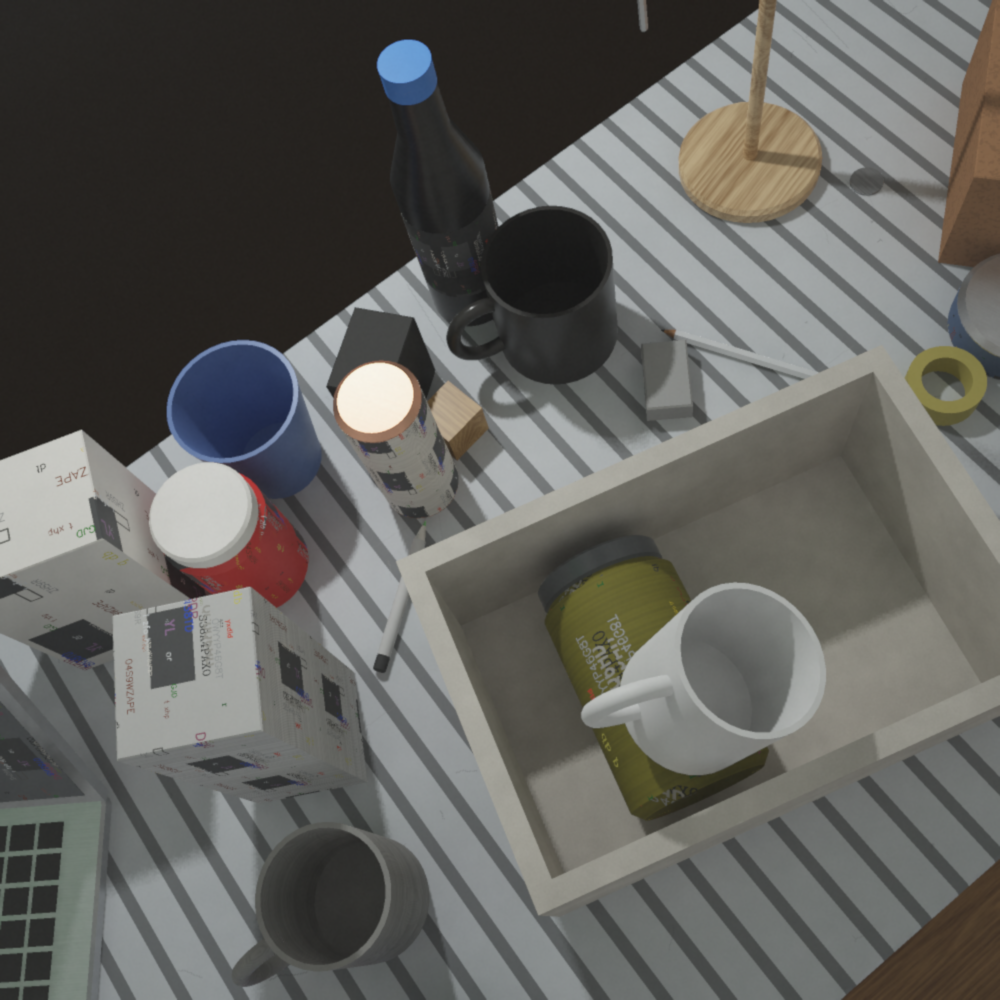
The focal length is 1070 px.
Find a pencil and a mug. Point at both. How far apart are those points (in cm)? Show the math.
Pencil: pixel (740, 354), depth ≈ 74.1 cm
Mug: pixel (728, 670), depth ≈ 58.6 cm
Difference across the image ≈ 19.8 cm
Depth difference = 74.1 − 58.6 = 15.5 cm
Total distance = √(difference across the image² + depth difference²) = √(19.8² + 15.5²) = 25.1 cm
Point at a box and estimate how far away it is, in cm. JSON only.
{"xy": [78, 550], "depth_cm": 57.8}
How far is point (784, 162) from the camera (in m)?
0.785
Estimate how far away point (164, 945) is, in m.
0.656
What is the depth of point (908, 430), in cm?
58.9
